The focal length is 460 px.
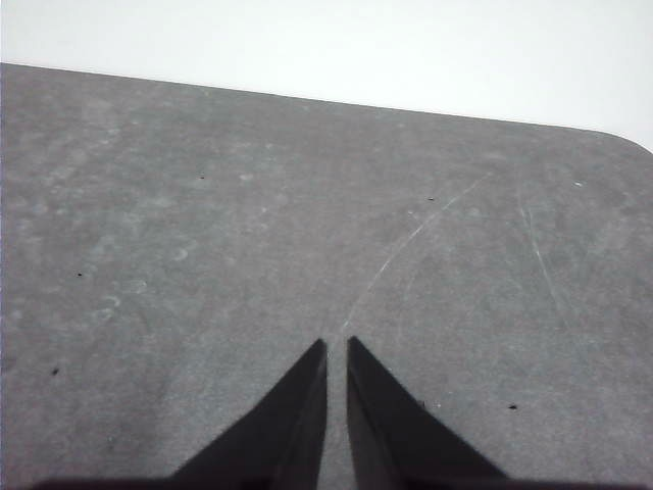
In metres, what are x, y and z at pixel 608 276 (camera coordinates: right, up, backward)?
(0.230, -0.027, -0.388)

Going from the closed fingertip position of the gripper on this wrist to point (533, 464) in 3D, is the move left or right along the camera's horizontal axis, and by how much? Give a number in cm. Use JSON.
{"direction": "right", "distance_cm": 9.9}

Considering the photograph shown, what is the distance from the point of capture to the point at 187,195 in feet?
1.345

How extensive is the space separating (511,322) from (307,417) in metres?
0.271

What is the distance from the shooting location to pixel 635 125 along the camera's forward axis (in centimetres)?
68.9

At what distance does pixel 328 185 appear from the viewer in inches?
18.22

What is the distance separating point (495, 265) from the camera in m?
0.380

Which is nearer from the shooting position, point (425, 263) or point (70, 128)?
point (425, 263)

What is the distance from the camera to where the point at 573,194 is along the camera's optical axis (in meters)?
0.520

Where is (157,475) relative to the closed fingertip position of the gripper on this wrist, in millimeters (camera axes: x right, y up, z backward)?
(-80, -73, -82)

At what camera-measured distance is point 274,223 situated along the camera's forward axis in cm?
39.1

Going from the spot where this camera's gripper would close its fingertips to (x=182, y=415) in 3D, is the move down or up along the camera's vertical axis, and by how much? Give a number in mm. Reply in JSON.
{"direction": "down", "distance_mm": 56}

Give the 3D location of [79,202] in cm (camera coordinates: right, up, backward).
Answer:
(-20.9, 3.4, -37.8)

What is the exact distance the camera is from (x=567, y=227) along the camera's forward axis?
1.482ft

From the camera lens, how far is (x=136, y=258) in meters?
0.328

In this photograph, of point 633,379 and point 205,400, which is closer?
point 205,400

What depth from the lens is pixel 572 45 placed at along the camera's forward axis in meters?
0.623

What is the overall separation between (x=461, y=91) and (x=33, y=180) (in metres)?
0.542

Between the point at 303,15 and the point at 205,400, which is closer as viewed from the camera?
the point at 205,400

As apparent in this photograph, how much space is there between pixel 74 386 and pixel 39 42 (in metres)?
0.594

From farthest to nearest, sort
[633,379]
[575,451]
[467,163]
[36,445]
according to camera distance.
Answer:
[467,163] → [633,379] → [575,451] → [36,445]

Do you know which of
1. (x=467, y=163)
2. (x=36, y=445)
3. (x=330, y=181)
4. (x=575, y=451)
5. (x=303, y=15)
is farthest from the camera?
(x=303, y=15)

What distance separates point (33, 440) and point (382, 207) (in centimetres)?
31.8

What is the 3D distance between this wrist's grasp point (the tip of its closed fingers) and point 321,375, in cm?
2.1

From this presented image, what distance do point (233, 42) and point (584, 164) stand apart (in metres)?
0.494

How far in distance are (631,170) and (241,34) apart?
54.8 cm

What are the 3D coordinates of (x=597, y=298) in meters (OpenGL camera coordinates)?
(0.205, -0.043, -0.361)
